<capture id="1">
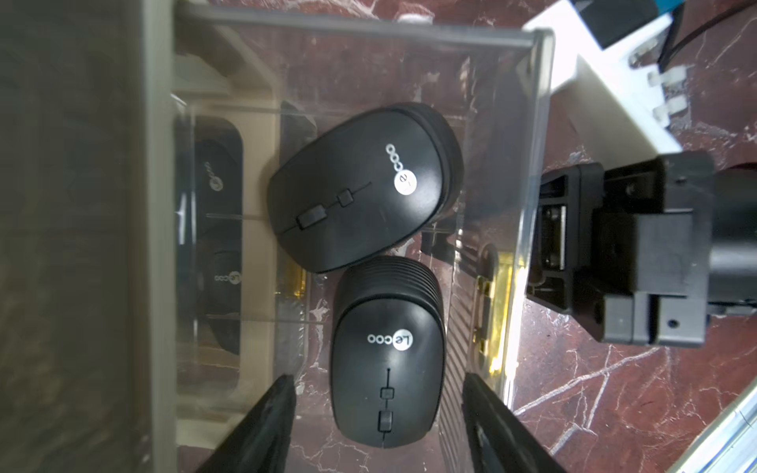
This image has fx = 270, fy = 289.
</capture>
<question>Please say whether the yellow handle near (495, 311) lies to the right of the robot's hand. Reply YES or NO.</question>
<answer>YES</answer>
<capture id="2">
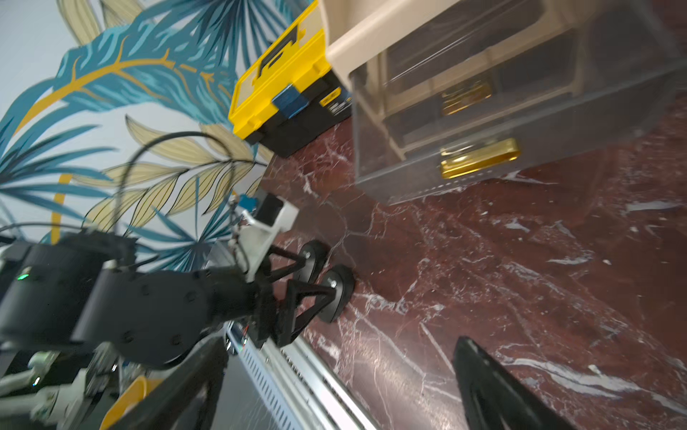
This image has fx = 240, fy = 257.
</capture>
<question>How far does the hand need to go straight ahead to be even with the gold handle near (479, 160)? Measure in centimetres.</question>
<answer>10.1cm</answer>
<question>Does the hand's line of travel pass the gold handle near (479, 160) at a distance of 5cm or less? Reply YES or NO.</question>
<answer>NO</answer>
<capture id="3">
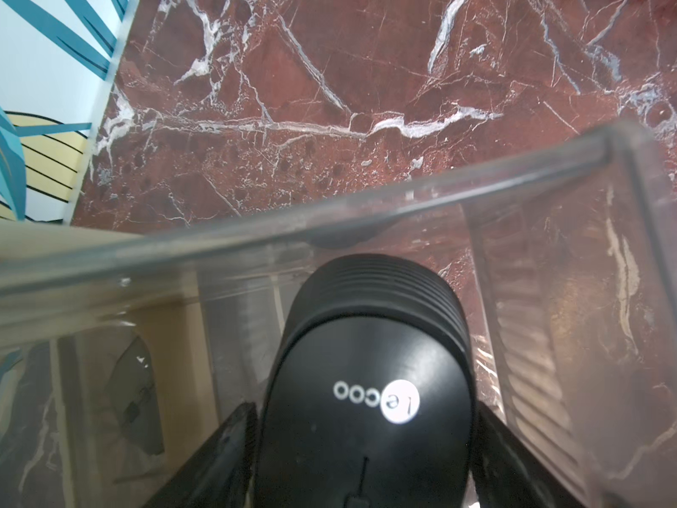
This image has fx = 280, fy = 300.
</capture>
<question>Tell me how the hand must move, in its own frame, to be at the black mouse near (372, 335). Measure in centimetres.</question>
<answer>right by 0.3cm, up by 3.5cm, back by 0.3cm</answer>
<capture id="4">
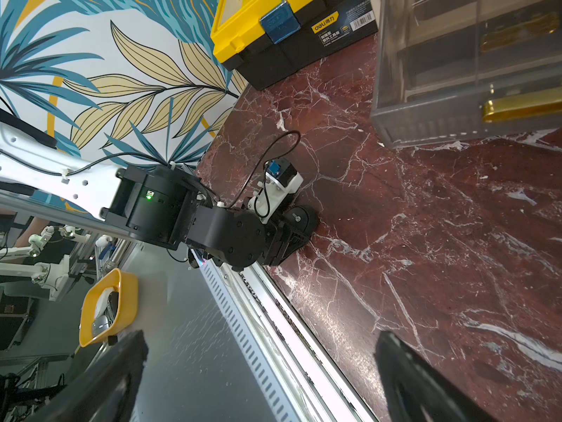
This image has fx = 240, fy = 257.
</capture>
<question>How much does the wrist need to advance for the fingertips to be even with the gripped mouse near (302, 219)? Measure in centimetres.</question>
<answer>30.0cm</answer>
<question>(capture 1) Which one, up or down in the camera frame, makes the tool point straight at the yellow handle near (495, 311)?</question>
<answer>up</answer>
